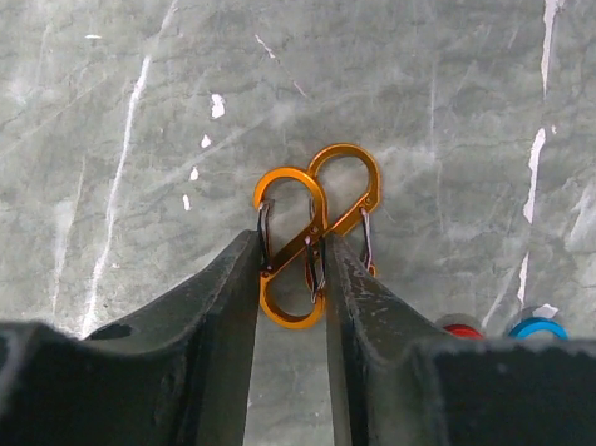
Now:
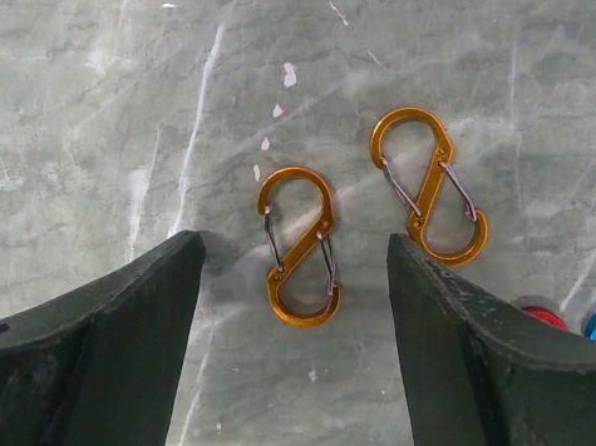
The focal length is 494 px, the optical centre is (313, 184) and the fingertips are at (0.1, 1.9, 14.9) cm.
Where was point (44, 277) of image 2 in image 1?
out of view
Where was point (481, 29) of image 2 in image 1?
[401, 63]
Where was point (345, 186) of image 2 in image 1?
[274, 214]
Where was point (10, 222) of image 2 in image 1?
out of view
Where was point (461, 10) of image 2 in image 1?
[382, 45]
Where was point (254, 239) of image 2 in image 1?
[184, 269]
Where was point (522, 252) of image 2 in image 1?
[445, 273]
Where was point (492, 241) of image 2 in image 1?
[417, 263]
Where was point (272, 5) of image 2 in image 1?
[199, 38]
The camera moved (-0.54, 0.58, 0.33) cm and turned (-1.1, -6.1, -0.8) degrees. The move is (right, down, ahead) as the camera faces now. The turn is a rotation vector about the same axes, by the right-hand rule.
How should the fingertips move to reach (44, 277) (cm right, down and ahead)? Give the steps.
Same point in image 1: out of view, so can't triangulate
Depth by eye ≈ 15.8 cm
Right of the camera = (x - centre x) × depth / focal length = (44 - 313) × 15.8 / 494 = -8.6 cm
Down from the camera = (y - centre y) × depth / focal length = (277 - 184) × 15.8 / 494 = 3.0 cm
From the fingertips = (right, down, depth) - fingertips = (-8.6, 3.0, 15.8) - (0.1, 1.9, 14.9) = (-8.7, 1.1, 0.9) cm
Would the fingertips close on that exact spot? no
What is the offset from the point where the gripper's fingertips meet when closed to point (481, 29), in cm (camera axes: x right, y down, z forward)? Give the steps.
Same point in image 1: (401, 63)
Lens distortion: small
Without the rotation = (401, 63) rotated by (1.1, 6.1, 0.8) degrees = (459, 51)
Shift in x = 459 - 481 = -22 px
Pixels from centre = 459 - 313 = 146 px
Depth = (focal length × move right - pixels from centre × move ahead) / shift = (494 × (-0.54) - 146 × 0.33) / (-22) = (-266.76 - 48.18) / (-22) = -314.94 / (-22) = 14.3 cm
Right of the camera = (x - centre x) × depth / focal length = (481 - 313) × 14.3 / 494 = 4.9 cm
Down from the camera = (y - centre y) × depth / focal length = (29 - 184) × 14.3 / 494 = -4.5 cm
From the fingertips = (right, down, depth) - fingertips = (4.9, -4.5, 14.3) - (0.1, 1.9, 14.9) = (4.8, -6.4, -0.6) cm
Would the fingertips close on that exact spot? no
